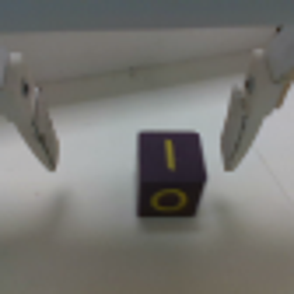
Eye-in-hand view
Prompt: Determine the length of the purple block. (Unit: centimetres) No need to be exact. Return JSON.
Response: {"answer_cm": 4}

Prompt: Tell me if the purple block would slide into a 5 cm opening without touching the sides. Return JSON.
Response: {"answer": true}

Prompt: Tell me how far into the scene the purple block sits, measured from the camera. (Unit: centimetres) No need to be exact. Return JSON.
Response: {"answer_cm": 18}

